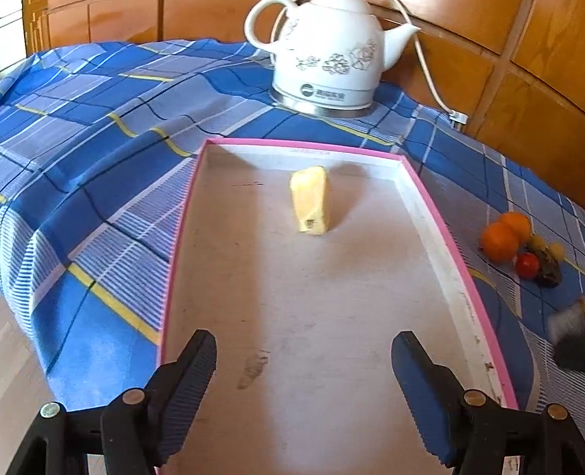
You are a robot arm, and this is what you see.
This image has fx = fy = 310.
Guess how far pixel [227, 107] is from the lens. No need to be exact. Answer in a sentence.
The camera is 37 centimetres from pixel [227, 107].

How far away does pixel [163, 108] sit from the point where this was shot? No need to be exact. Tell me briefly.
34 centimetres or so.

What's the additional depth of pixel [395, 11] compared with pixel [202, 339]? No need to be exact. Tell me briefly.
By about 31 centimetres.

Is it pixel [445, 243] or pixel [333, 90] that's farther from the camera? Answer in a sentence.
Pixel [333, 90] lies farther out.

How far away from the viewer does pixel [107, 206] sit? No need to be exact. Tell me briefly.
Somewhere near 22 centimetres.

